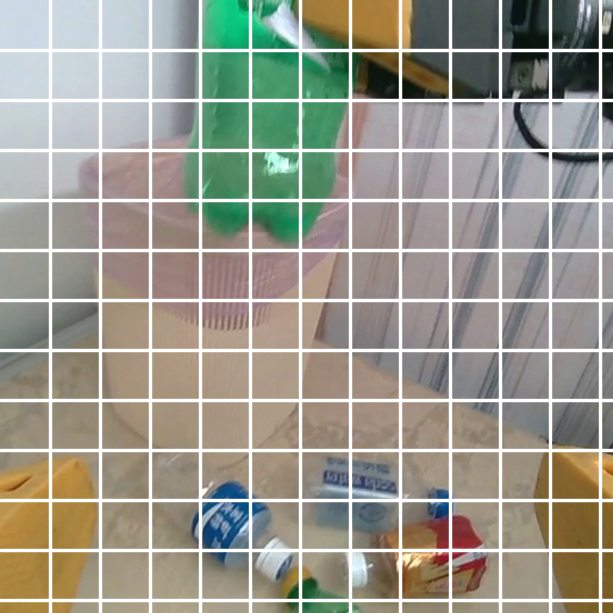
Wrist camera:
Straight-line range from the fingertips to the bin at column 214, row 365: 0.435 m.
